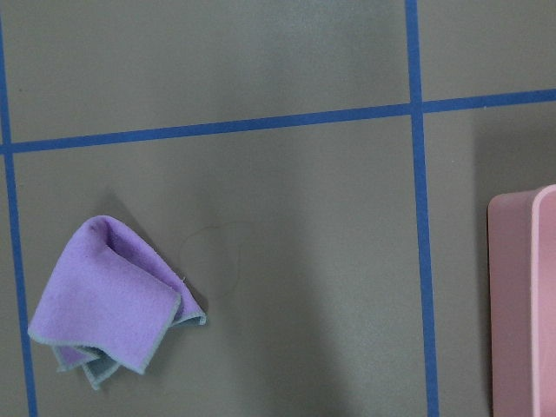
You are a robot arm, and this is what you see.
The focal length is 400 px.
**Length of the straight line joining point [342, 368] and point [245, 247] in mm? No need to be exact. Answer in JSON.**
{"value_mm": 145}

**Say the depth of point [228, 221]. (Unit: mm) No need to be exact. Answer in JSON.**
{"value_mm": 382}

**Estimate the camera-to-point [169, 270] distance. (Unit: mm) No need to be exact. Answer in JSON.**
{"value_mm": 384}

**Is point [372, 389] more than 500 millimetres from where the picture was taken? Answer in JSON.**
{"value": false}

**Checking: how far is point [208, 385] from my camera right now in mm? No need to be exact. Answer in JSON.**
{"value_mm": 394}

